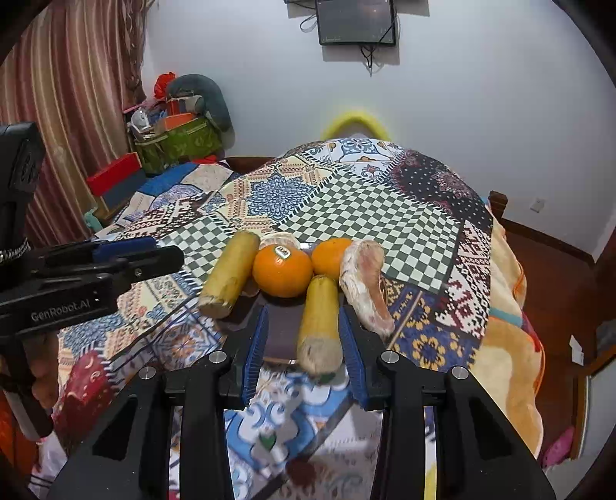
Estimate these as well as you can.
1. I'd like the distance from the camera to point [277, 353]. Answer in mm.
194 mm
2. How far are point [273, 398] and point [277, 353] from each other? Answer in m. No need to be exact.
0.04 m
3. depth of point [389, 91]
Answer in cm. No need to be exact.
97 cm
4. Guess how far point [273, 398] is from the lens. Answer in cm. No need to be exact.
18 cm
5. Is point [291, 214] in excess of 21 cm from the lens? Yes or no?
Yes
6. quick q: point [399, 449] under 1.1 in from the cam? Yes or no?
No
